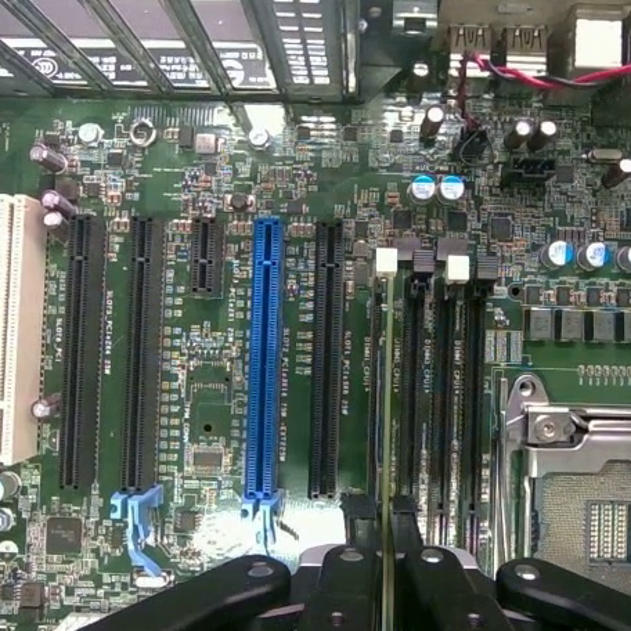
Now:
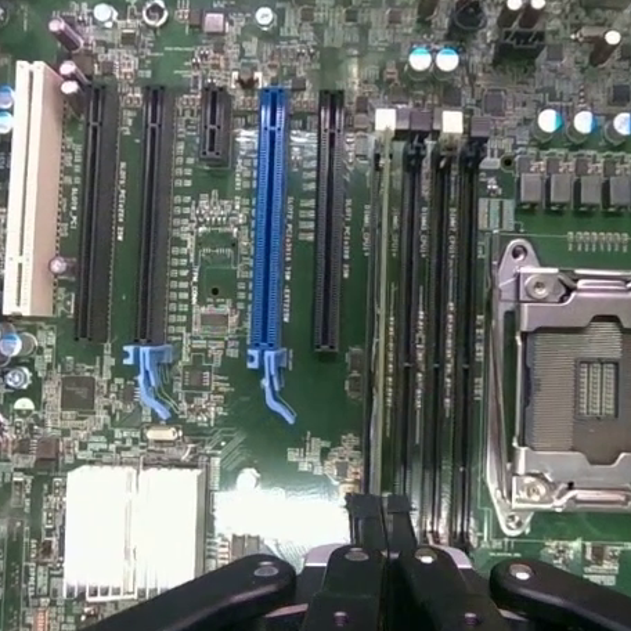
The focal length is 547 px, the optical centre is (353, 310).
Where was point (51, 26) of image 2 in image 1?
[33, 154]
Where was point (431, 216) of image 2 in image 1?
[434, 349]
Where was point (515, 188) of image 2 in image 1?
[523, 319]
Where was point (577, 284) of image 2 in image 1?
[589, 424]
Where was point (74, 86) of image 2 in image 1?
[57, 218]
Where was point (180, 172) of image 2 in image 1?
[170, 301]
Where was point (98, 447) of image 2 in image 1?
[86, 593]
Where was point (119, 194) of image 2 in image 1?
[106, 325]
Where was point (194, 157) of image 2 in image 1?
[185, 285]
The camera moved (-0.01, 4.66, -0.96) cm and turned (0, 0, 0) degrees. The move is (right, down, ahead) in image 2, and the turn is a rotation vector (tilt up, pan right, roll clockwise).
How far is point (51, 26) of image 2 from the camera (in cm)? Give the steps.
Same point in image 1: (33, 154)
Lens distortion: small
With the camera's turn undone = (33, 154) rotated by (0, 0, 0) degrees = (33, 154)
Shift in y = 154 - 26 = 128 px
Pixels from centre = 154 - 310 = -156 px
Depth = (focal length · move down - pixels from centre · move ahead) / shift = (547 · 4.66 - (-156) · (-0.96)) / 128 = (2549.02 - 149.76) / 128 = 2399.26 / 128 = 18.7 cm
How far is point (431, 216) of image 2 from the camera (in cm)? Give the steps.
Same point in image 1: (434, 349)
Lens distortion: small
With the camera's turn undone = (434, 349) rotated by (0, 0, 0) degrees = (434, 349)
Shift in y = 349 - 216 = 133 px
Pixels from centre = 349 - 310 = 39 px
Depth = (focal length · move down - pixels from centre · move ahead) / shift = (547 · 4.66 - 39 · (-0.96)) / 133 = (2549.02 - (-37.44)) / 133 = 2586.46 / 133 = 19.4 cm
